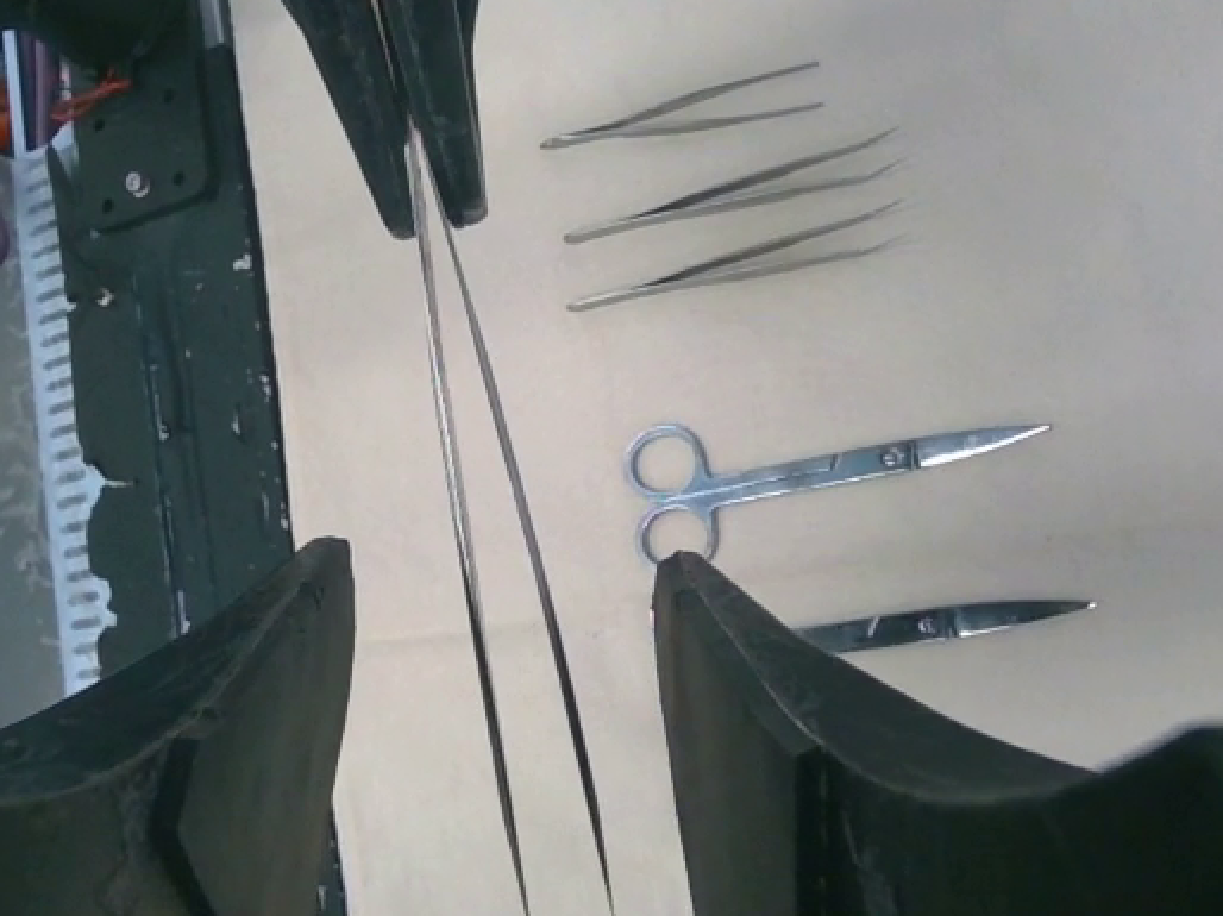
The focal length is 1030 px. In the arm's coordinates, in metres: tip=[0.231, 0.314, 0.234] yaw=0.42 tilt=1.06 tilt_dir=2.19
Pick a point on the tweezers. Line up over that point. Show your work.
Tweezers: at (619, 127)
Spot straight below the gripper: (724, 588)
Error right in the image ≈ -0.032 m
Error up in the image ≈ 0.169 m
Image right, in the arm's axes = (cos(yaw), sin(yaw)) = (cos(0.42), sin(0.42)) = (0.913, 0.408)
Image up, in the arm's axes = (-sin(yaw), cos(yaw)) = (-0.408, 0.913)
Move = error right × image right + error up × image up = -0.032 × (0.913, 0.408) + 0.169 × (-0.408, 0.913) = (-0.098, 0.141) m
New position = tip + move = (0.231, 0.314) + (-0.098, 0.141) = (0.133, 0.455) m
Distance to move = √((-0.098)² + 0.141²) = 0.172 m
Lined up before the move (within 0.02 m)? 0.172 ≥ 0.02, so no
